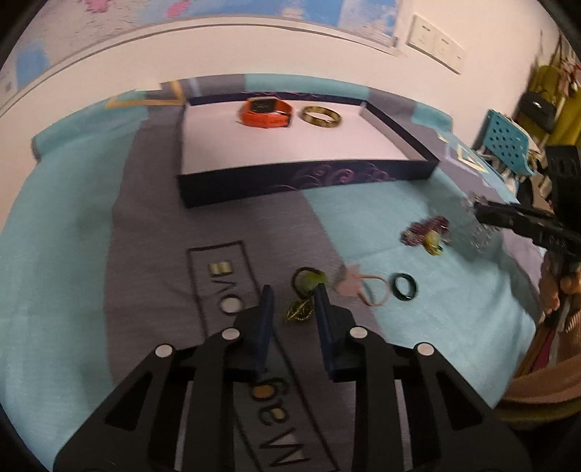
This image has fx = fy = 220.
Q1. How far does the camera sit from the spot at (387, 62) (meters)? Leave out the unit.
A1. 0.349

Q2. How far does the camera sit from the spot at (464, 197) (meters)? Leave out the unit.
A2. 0.178

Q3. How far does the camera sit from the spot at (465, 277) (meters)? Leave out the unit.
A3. 0.163

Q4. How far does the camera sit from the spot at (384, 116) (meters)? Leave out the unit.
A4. 0.305

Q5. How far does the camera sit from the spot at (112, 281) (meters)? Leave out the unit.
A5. 0.113

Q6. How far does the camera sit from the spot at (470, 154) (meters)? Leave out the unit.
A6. 0.395

